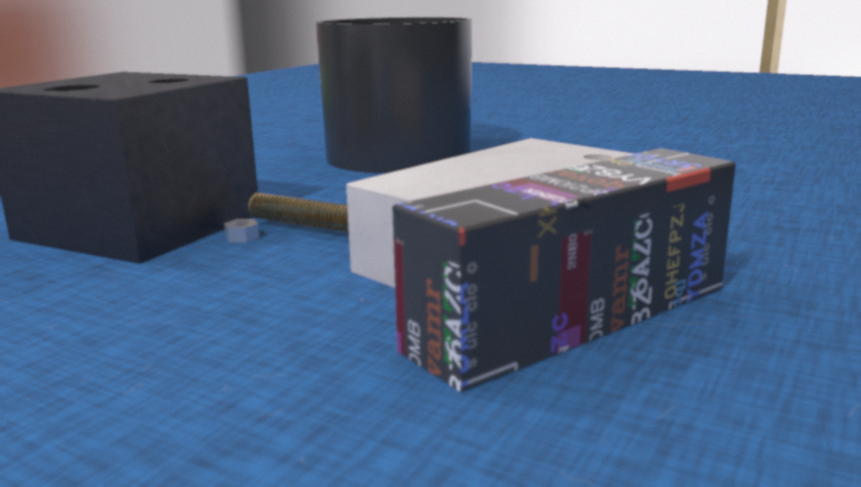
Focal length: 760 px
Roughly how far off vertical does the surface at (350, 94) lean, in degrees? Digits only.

1

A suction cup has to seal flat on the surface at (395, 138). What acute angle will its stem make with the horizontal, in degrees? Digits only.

1

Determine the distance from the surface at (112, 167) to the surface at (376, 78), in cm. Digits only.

17.3

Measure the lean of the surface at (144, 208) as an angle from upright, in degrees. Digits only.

0

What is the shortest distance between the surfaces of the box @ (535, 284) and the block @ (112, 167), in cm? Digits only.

13.4

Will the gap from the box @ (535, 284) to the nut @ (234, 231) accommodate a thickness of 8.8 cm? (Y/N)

Y.

